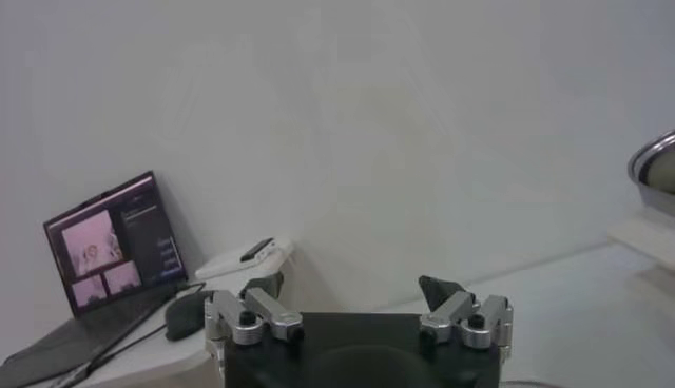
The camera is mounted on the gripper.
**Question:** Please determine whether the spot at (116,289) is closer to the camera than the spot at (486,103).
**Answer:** No

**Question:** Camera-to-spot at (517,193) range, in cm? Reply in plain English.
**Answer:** I'd say 61.5cm.

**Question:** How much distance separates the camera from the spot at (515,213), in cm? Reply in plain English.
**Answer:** 62.3cm, roughly.

